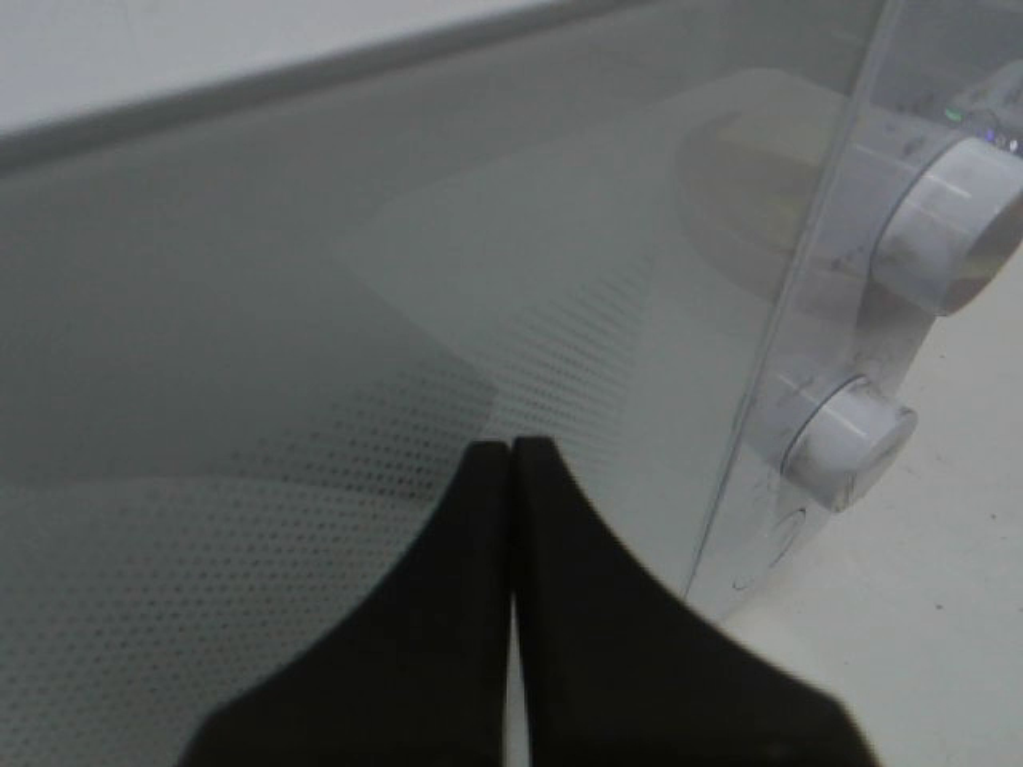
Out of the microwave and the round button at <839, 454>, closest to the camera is the microwave.
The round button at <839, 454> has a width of 0.032 m.
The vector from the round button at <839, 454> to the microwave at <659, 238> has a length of 0.109 m.
